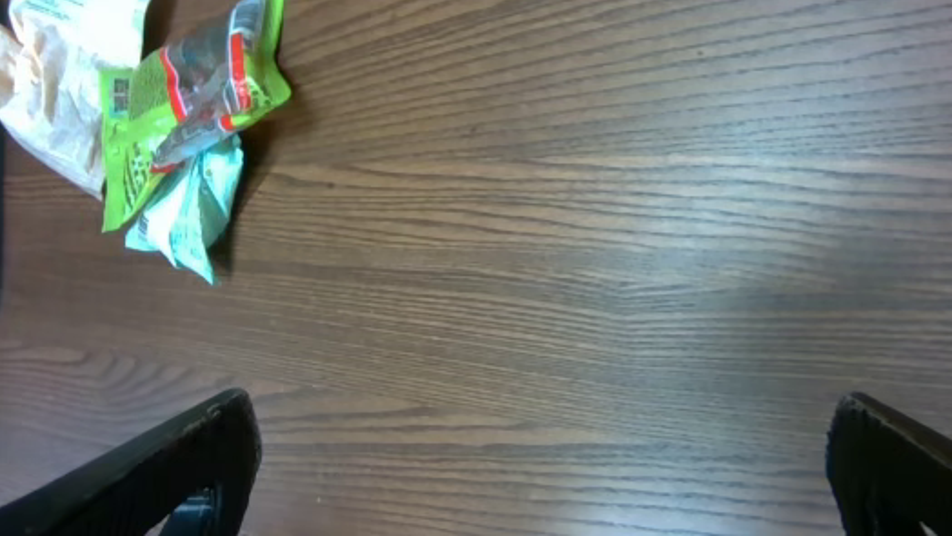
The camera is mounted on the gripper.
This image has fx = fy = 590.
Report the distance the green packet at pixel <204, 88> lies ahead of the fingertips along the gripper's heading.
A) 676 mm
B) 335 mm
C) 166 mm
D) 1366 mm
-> B
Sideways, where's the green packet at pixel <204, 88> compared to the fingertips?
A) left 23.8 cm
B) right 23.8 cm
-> A
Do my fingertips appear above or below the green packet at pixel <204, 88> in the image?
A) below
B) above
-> A
